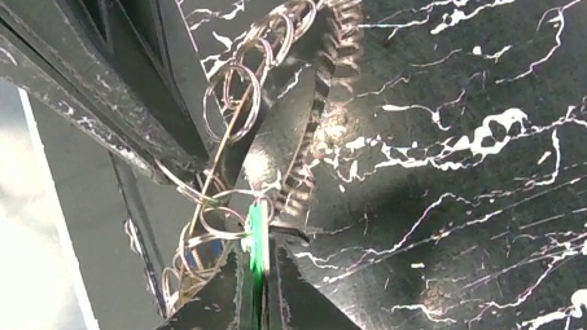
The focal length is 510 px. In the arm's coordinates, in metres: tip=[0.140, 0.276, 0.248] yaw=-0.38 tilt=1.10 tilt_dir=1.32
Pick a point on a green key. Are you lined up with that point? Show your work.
Green key: pixel (257, 253)
Where the gripper would land if lowered straight down: (347, 272)
Offset right in the picture ~ 0.008 m, ignoring height (the point only appears left of the landing spot because of the viewpoint)
Offset up in the picture ~ -0.004 m
Picture right, in the arm's axes = (cos(yaw), sin(yaw)) = (cos(-0.38), sin(-0.38)) = (0.929, -0.371)
Picture up, in the arm's axes = (-sin(yaw), cos(yaw)) = (0.371, 0.929)
Move = offset right * picture right + offset up * picture up = 0.008 * (0.929, -0.371) + (-0.004) * (0.371, 0.929) = (0.006, -0.007) m
New position = tip + move = (0.140, 0.276) + (0.006, -0.007) = (0.146, 0.269) m
Distance to move = sqrt(0.006**2 + (-0.007)**2) = 0.009 m
Lined up (within 0.02 m)? 0.009 < 0.02, so yes
